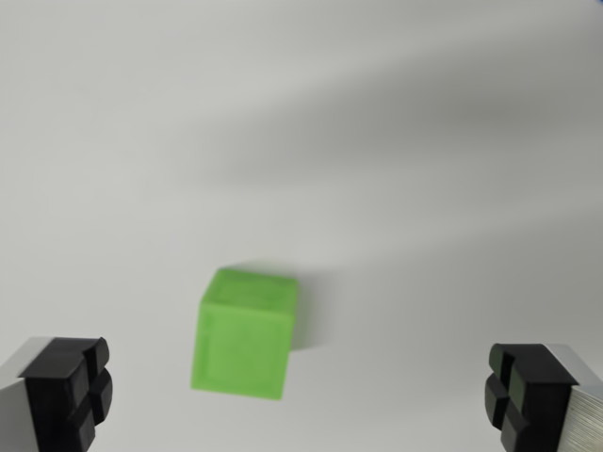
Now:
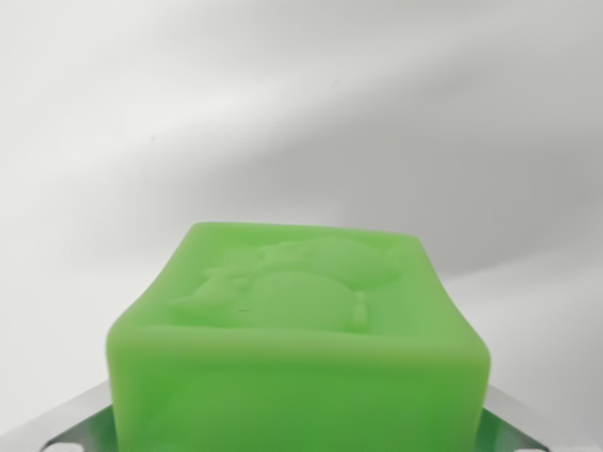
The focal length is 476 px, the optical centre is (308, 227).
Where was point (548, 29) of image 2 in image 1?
[393, 209]
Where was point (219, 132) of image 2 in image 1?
[209, 242]
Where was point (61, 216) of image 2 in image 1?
[113, 280]
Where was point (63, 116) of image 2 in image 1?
[122, 226]
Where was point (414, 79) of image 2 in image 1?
[320, 226]
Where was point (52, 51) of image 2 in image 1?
[121, 193]
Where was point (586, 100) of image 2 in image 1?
[413, 247]
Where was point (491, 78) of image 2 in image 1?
[362, 230]
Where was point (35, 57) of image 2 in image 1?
[111, 195]
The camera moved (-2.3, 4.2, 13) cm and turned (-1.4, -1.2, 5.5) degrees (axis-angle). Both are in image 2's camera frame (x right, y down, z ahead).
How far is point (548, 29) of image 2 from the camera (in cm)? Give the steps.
Match in image 1: (393, 209)
Lens distortion: small
Without the rotation = (393, 209) rotated by (1.4, 1.2, -5.5) degrees = (401, 189)
Parallax in y = 189 - 29 = 160 px
Pixels from centre = 189 - 227 = -38 px
Depth = (focal length × move down - pixels from centre × move ahead) / parallax = (476 × 4.2 - (-38) × 13) / 160 = (1999.2 - (-494)) / 160 = 2493.2 / 160 = 15.6 cm
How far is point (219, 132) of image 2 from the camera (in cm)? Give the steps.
Match in image 1: (209, 242)
Lens distortion: small
Without the rotation = (209, 242) rotated by (1.4, 1.2, -5.5) degrees = (221, 239)
Parallax in y = 239 - 132 = 107 px
Pixels from centre = 239 - 227 = 12 px
Depth = (focal length × move down - pixels from centre × move ahead) / parallax = (476 × 4.2 - 12 × 13) / 107 = (1999.2 - 156) / 107 = 1843.2 / 107 = 17.2 cm
